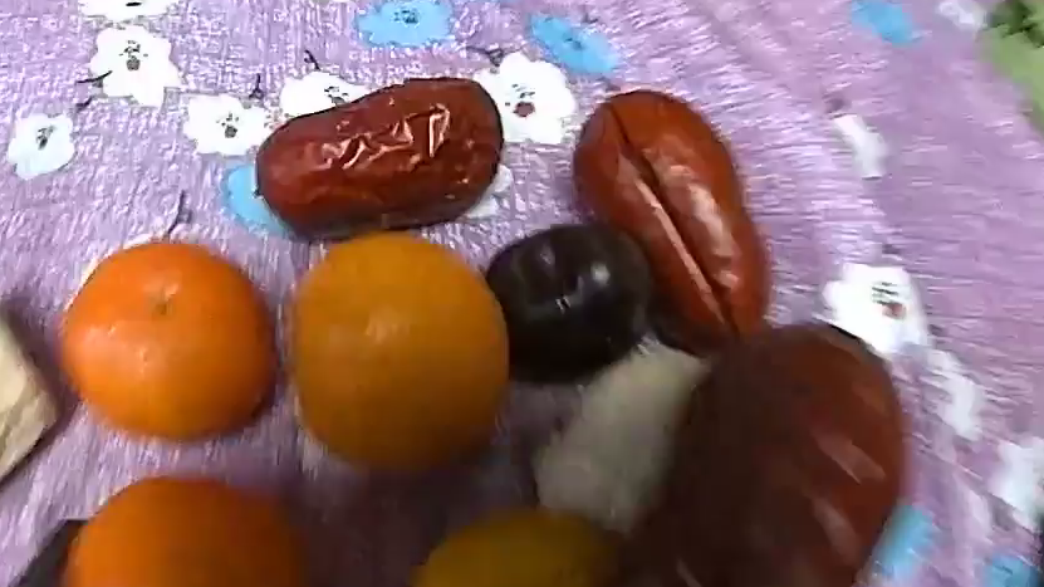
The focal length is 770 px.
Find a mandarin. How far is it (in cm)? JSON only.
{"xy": [398, 336], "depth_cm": 10.1}
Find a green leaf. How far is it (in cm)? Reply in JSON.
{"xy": [1027, 40], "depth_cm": 18.7}
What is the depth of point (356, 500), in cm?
12.0
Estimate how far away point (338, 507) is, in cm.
11.9
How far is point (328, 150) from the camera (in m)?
0.13
